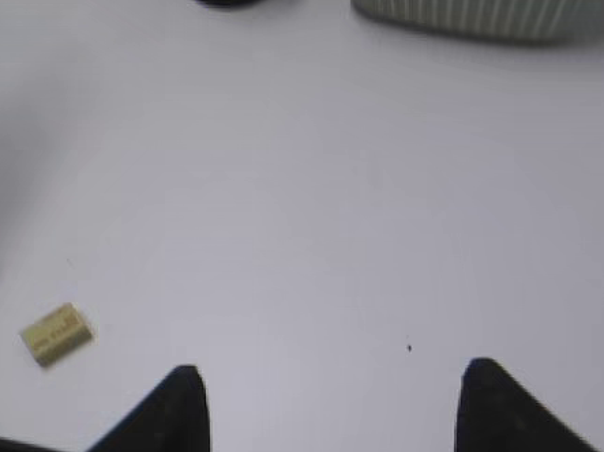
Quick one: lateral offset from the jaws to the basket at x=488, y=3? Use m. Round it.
Approximately 0.11 m to the right.
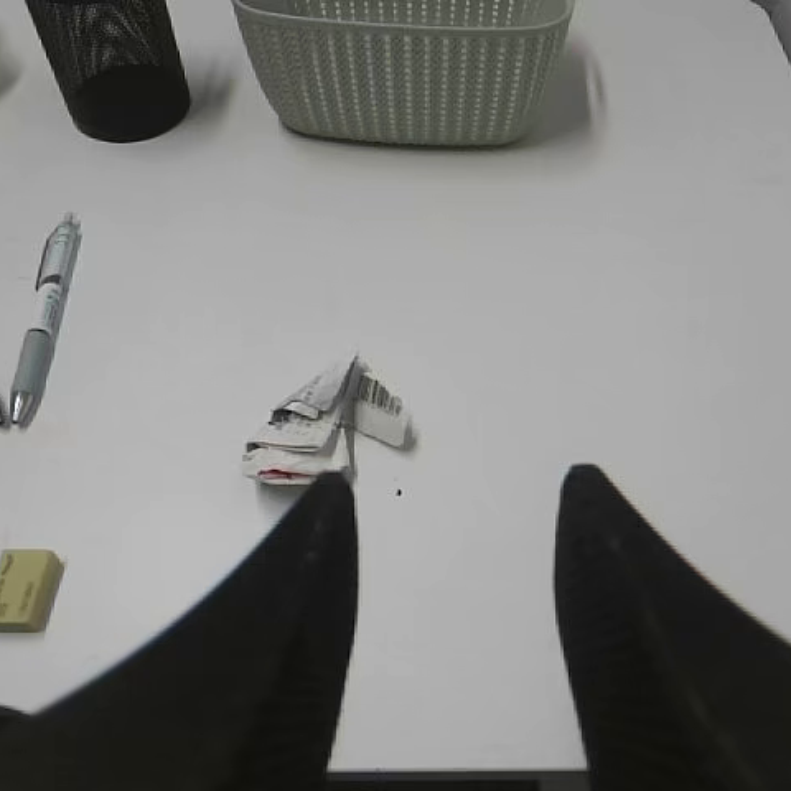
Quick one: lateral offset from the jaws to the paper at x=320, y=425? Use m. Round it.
Approximately 0.06 m to the left.
